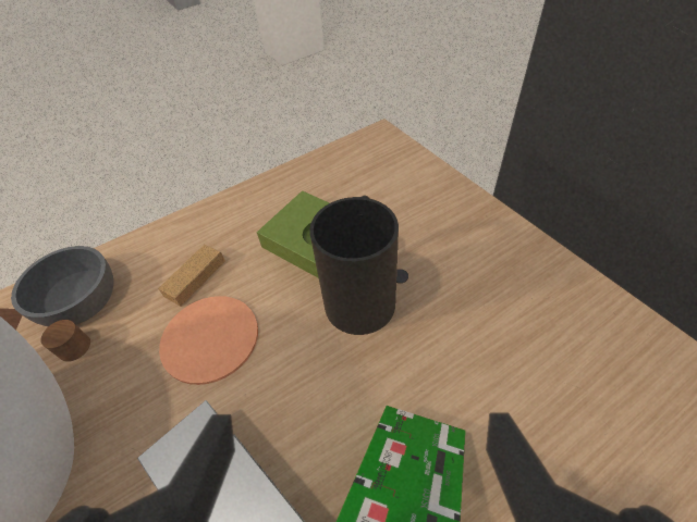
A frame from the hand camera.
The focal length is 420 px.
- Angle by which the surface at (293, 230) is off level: 0 deg
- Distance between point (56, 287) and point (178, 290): 152 millimetres
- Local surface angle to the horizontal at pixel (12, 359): 89 deg
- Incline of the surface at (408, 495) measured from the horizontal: 40 deg
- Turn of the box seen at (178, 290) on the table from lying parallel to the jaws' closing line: 59 deg
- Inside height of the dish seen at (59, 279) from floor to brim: 30 millimetres
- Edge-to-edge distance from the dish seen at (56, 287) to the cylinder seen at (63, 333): 5 millimetres
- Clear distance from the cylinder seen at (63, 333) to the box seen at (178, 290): 79 millimetres
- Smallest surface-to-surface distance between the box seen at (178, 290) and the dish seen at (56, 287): 53 millimetres
